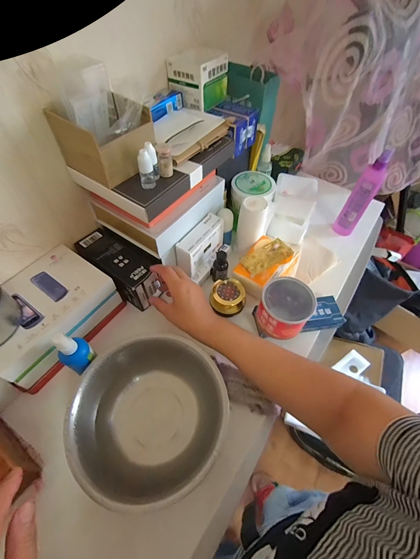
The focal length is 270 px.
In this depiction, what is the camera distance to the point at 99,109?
0.375 m

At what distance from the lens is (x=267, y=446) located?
1.234 metres

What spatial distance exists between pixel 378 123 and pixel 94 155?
584 mm

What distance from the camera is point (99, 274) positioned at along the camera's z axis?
43.2 cm

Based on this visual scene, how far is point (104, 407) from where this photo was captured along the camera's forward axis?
0.394 m

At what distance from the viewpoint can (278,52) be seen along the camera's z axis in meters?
0.528

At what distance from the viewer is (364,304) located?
1.090 m

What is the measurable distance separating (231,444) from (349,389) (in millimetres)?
197

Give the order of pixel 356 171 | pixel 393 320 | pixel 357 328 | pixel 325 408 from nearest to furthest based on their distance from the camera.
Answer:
pixel 325 408 → pixel 356 171 → pixel 357 328 → pixel 393 320

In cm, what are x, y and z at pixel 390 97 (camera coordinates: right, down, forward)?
(36.2, -36.6, 53.6)

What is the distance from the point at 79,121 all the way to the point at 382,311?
3.849ft

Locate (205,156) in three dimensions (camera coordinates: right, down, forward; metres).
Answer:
(-0.008, -0.208, 0.452)

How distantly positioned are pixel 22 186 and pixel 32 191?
0.047 feet

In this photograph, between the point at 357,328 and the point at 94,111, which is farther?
the point at 357,328

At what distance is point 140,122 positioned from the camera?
14.80 inches

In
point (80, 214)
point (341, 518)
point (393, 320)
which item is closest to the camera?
point (341, 518)

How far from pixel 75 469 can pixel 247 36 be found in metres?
0.895

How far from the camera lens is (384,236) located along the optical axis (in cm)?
120.9

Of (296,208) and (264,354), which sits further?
(296,208)

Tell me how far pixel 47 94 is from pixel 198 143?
0.699ft

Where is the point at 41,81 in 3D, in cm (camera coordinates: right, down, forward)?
(-21.2, -24.8, 33.6)

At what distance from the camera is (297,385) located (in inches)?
14.48

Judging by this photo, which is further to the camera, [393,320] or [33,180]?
[393,320]
